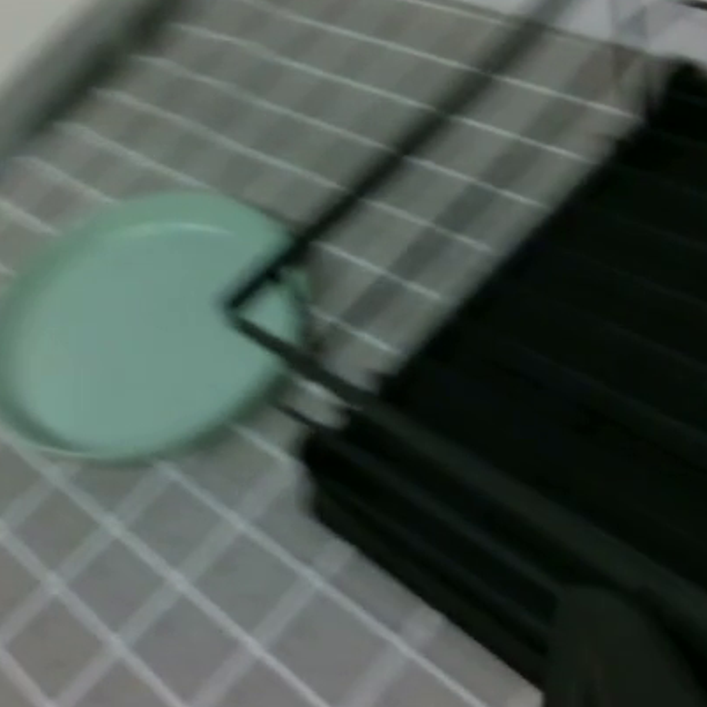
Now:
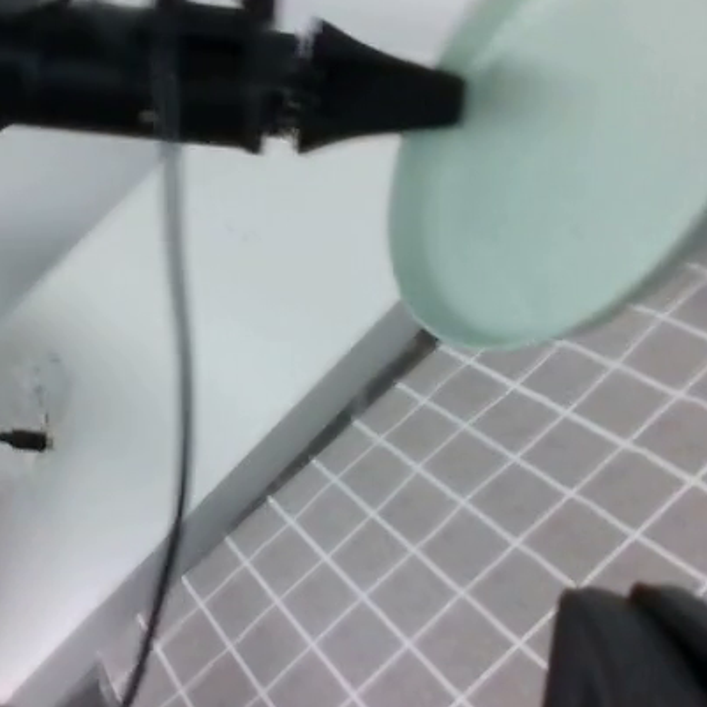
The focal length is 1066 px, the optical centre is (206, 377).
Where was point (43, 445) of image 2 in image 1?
out of view
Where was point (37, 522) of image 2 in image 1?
out of view
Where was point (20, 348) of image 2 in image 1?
out of view
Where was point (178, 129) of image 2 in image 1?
moved
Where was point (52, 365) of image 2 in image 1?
out of view
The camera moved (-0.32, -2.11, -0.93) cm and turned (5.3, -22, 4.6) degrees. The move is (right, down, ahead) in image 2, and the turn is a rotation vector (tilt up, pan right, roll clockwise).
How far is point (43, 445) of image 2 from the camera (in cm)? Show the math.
Same point in image 1: out of view, so can't triangulate
Depth ≈ 100.2 cm
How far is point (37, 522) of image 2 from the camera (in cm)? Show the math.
Same point in image 1: out of view, so can't triangulate
Depth ≈ 91.5 cm
